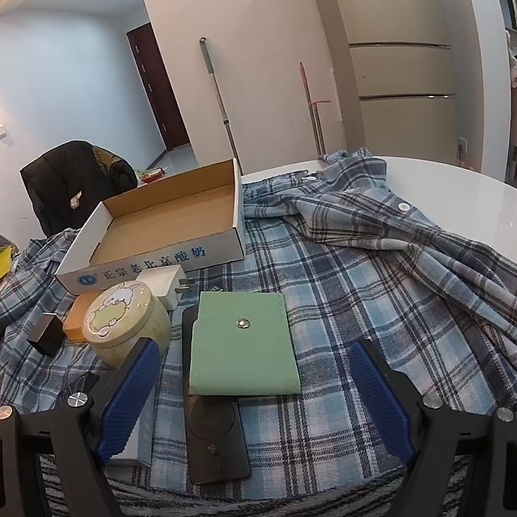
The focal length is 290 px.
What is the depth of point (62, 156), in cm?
122.8
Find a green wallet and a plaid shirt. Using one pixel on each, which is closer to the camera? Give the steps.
Green wallet: pixel (242, 345), depth ≈ 19.1 cm
Plaid shirt: pixel (358, 263), depth ≈ 24.7 cm
Compare the depths: 19.1 < 24.7
Closer to the camera: green wallet
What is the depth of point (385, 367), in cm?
8.5
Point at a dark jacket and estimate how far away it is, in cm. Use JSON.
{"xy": [65, 183], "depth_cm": 128.2}
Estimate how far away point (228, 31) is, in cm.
121.7
